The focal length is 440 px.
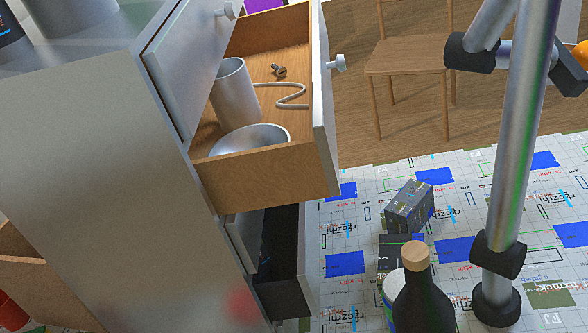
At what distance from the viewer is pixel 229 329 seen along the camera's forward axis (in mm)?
648

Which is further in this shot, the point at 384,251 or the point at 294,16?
the point at 294,16

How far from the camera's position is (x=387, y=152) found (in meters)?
2.523

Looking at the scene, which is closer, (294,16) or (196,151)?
(196,151)

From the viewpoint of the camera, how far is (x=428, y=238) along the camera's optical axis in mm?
871

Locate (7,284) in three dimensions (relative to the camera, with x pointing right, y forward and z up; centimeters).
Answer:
(-55.9, 86.3, -23.0)

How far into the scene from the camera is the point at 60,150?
0.454 metres

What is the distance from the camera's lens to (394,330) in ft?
2.261

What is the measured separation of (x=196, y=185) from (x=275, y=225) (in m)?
0.362

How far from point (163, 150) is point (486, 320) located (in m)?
0.565

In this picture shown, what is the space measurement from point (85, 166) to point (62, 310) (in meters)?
0.545

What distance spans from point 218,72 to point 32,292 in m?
0.575

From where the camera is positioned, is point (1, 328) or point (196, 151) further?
point (1, 328)

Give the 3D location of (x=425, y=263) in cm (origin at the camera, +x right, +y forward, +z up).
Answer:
(14.2, 47.7, -10.5)

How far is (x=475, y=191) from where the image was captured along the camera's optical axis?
939mm

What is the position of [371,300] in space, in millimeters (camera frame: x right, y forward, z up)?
(139, 795, -241)

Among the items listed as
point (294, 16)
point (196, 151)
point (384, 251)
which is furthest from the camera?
point (294, 16)

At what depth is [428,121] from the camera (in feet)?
8.706

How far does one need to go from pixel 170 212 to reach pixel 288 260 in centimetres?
29.6

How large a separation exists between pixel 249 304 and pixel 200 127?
0.289 m

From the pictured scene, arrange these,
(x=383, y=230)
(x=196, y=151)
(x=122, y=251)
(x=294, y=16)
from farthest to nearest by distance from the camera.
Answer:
1. (x=383, y=230)
2. (x=294, y=16)
3. (x=196, y=151)
4. (x=122, y=251)

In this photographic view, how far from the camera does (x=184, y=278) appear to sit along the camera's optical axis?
0.577 meters

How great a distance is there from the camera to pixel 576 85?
25.74 inches
